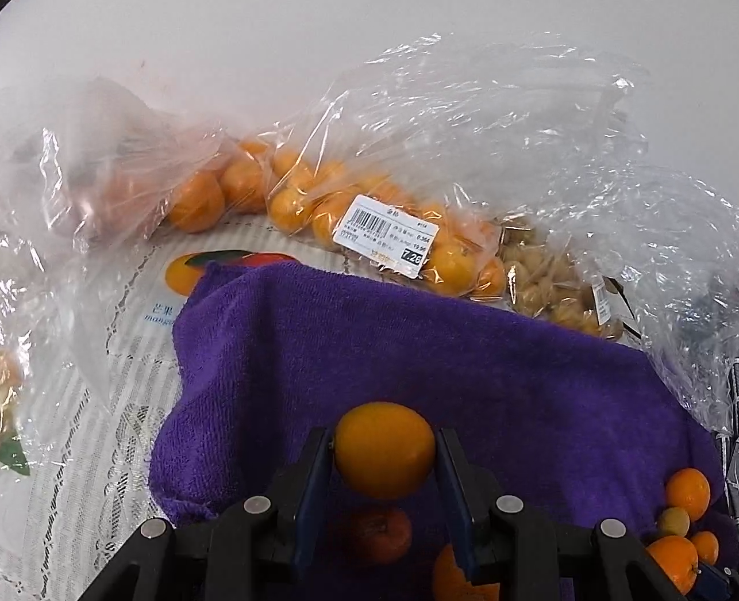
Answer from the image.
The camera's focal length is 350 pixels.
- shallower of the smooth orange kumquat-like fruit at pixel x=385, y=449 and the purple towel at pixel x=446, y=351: smooth orange kumquat-like fruit
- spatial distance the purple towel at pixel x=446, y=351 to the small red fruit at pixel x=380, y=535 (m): 0.097
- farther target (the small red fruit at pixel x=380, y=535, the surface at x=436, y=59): surface at x=436, y=59
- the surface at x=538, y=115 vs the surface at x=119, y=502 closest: surface at x=119, y=502
